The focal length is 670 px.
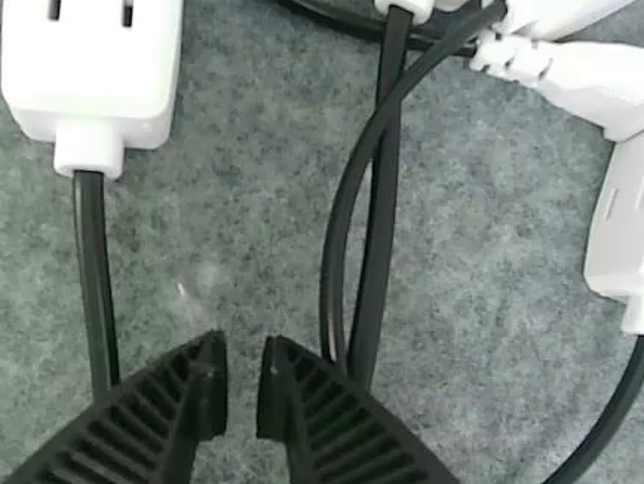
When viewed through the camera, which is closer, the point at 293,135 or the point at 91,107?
the point at 91,107

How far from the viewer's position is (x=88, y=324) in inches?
4.77

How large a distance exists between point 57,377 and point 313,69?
0.271ft

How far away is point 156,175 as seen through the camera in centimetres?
13.6

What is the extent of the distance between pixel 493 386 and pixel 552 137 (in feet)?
0.188

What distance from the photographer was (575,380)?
0.152 m

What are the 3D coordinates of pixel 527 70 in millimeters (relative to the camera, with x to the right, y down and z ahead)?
(43, -36, 144)

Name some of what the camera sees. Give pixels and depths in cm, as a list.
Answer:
- outlet socket (94, 17): 11.4 cm

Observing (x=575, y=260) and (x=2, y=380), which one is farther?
(x=575, y=260)

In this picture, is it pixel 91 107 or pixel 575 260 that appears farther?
pixel 575 260

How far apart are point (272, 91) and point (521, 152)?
0.057 meters

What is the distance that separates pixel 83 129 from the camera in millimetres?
116

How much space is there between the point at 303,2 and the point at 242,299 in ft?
0.209

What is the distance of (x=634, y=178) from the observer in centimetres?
14.6

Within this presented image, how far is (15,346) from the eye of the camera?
128mm

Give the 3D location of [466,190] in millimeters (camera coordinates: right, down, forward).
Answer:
(32, -11, 150)

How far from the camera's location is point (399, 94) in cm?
13.7

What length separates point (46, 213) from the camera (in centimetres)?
13.1
